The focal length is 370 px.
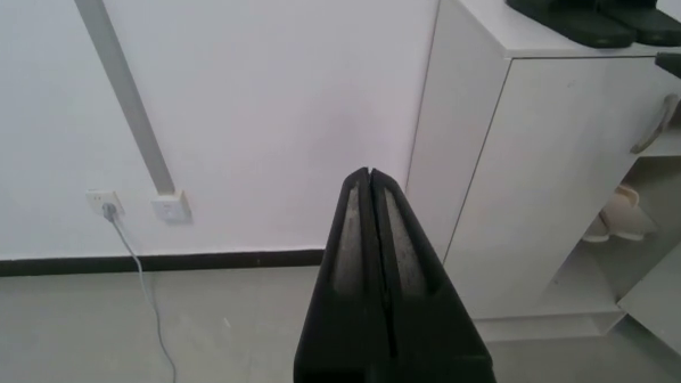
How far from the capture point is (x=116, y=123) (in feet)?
2.291

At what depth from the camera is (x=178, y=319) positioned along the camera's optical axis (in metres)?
0.903

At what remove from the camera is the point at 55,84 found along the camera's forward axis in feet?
2.115

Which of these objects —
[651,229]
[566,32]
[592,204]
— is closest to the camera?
[566,32]

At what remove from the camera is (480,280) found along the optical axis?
0.697m

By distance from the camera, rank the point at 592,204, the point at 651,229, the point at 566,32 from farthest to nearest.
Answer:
the point at 651,229
the point at 592,204
the point at 566,32

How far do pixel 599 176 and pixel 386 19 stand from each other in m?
0.409

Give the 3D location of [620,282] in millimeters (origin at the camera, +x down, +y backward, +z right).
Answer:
(204, -827, 629)

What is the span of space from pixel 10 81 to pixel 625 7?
934 millimetres

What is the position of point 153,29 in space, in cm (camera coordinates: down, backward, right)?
(-26.5, -60.1, -30.7)

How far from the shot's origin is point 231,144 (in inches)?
29.52

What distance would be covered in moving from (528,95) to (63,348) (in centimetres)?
107.7

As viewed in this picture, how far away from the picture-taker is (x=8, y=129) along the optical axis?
69.0 centimetres

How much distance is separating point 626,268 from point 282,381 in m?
0.799

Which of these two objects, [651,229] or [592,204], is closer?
[592,204]

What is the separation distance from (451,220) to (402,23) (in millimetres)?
340

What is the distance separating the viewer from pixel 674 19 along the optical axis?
41.5 cm

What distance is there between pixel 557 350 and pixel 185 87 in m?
1.037

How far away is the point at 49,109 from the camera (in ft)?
2.211

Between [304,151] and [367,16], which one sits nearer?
[367,16]

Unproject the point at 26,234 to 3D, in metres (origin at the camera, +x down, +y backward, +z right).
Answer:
(0.102, -0.865, -0.748)

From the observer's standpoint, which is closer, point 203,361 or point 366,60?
point 366,60

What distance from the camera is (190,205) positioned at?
0.846 m
